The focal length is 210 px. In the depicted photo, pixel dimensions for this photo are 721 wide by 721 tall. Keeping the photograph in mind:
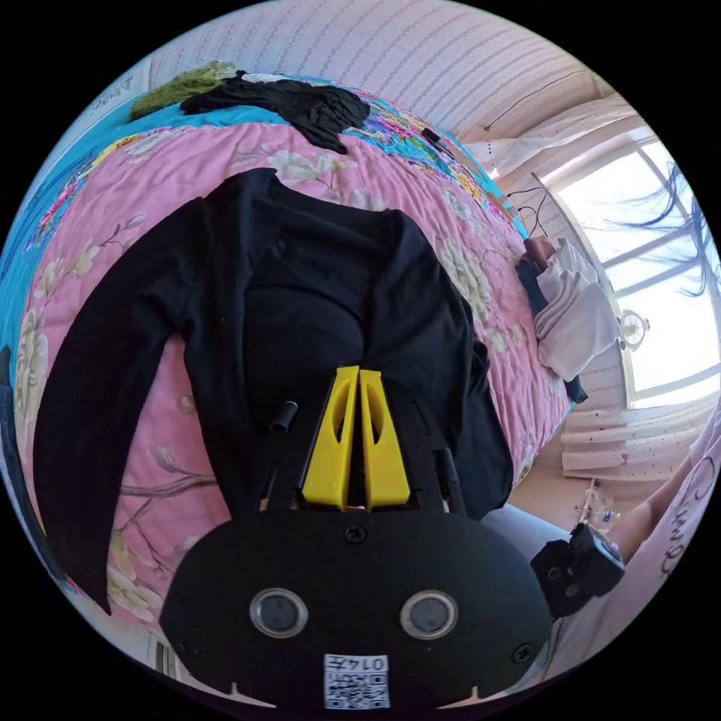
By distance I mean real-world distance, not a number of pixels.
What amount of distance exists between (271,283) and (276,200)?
6.77 inches

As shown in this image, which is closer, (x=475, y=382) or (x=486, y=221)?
(x=475, y=382)

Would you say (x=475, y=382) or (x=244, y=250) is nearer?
(x=244, y=250)

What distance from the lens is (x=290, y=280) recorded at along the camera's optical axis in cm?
24.2

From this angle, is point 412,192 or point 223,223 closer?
point 223,223

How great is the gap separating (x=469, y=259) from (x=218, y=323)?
24.25 inches

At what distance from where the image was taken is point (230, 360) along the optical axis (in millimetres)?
184

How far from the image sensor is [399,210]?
0.358 meters

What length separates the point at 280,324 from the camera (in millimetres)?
217

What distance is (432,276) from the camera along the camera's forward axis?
0.345 m

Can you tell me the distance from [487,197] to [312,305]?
1.512 metres

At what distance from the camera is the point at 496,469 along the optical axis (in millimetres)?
394

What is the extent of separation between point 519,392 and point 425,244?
45.9cm

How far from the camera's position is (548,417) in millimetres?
611

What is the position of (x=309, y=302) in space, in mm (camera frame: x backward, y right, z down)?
(-244, -65, -80)

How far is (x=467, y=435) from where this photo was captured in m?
0.362

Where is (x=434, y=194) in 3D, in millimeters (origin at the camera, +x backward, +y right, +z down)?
(-503, 220, -541)

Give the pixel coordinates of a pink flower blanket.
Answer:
[226,149]

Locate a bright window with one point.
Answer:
(661,300)
